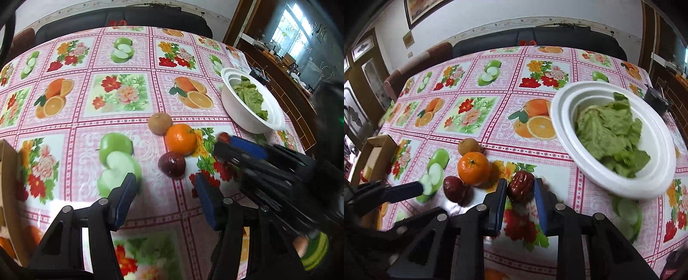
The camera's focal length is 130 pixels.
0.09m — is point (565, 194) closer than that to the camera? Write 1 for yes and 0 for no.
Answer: 0
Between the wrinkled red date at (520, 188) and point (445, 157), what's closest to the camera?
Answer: wrinkled red date at (520, 188)
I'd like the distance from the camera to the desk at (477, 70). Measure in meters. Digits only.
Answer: 0.267
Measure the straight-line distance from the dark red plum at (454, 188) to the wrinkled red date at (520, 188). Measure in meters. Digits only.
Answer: 0.067
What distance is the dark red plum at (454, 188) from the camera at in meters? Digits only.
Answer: 0.117
